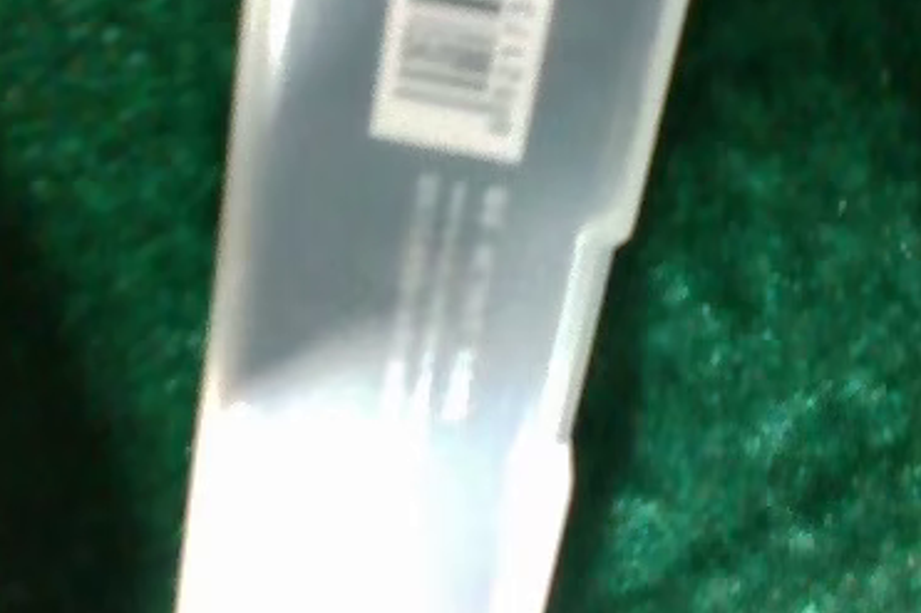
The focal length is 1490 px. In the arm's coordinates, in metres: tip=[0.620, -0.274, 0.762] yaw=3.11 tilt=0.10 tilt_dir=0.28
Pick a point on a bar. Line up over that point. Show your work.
Bar: at (453, 165)
Going straight down, the gripper lands at: (553, 400)
Offset right in the picture ≈ -0.009 m
Offset up in the picture ≈ 0.024 m
Picture right, in the arm's axes = (cos(yaw), sin(yaw)) = (cos(3.11), sin(3.11)) = (-1.000, 0.032)
Picture up, in the arm's axes = (-sin(yaw), cos(yaw)) = (-0.032, -1.000)
Move = offset right × picture right + offset up × picture up = -0.009 × (-1.000, 0.032) + 0.024 × (-0.032, -1.000) = (0.008, -0.024) m
New position = tip + move = (0.620, -0.274) + (0.008, -0.024) = (0.628, -0.298) m
Distance to move = √(0.008² + (-0.024)²) = 0.025 m
Lined up to begin with (within 0.02 m)? 0.025 ≥ 0.02, so no
